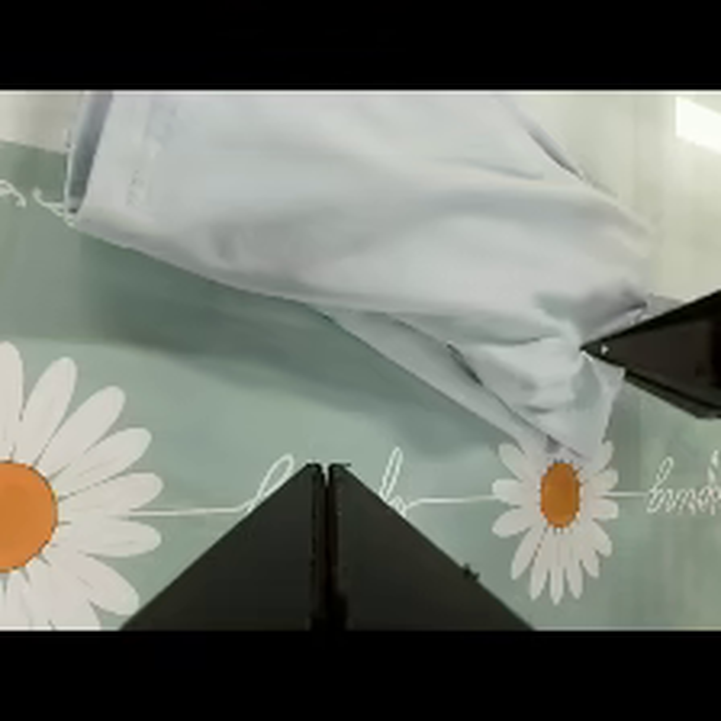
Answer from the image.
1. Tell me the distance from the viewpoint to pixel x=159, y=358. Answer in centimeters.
About 31.1cm.
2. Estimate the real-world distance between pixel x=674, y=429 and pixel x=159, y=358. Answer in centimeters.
About 39.4cm.
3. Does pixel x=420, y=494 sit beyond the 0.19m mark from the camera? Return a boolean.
True
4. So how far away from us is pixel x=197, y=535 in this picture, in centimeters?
About 31.6cm.
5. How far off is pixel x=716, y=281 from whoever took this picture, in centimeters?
About 59.8cm.
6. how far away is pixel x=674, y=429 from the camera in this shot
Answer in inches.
About 21.6in.
